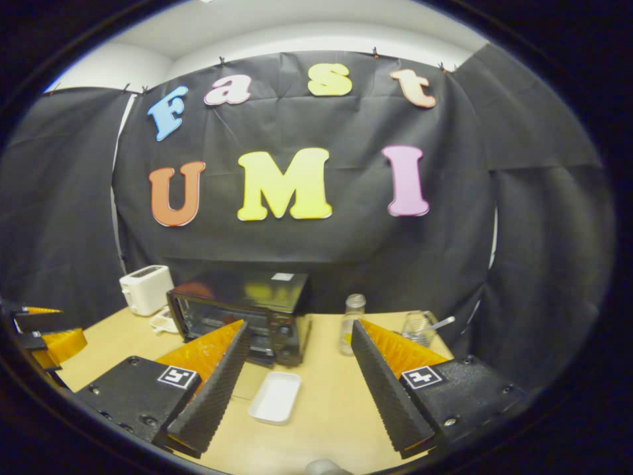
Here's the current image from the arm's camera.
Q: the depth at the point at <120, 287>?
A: 21.6 inches
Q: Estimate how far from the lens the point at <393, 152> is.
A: 28.3 inches
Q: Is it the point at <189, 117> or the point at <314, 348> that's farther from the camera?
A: the point at <189, 117>
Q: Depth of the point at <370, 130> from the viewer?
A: 28.4 inches
